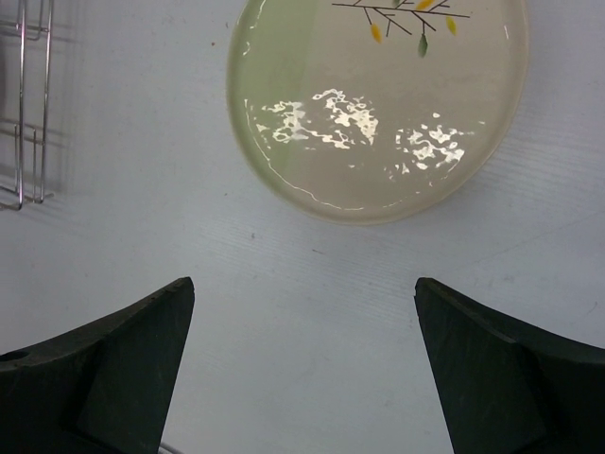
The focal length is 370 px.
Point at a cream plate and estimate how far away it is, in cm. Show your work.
Location: (371, 104)
Edge pixels: (230, 112), (513, 112)
Size in the image = 513 - 230 = 283 px
Physical size: about 20.7 cm
Distance = focal length * physical size / size in the image = 370 * 20.7 / 283 = 27.1 cm
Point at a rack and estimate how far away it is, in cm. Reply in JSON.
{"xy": [24, 189], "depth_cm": 43.1}
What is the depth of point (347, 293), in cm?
31.9
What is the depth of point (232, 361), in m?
0.369
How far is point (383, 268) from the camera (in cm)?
30.5
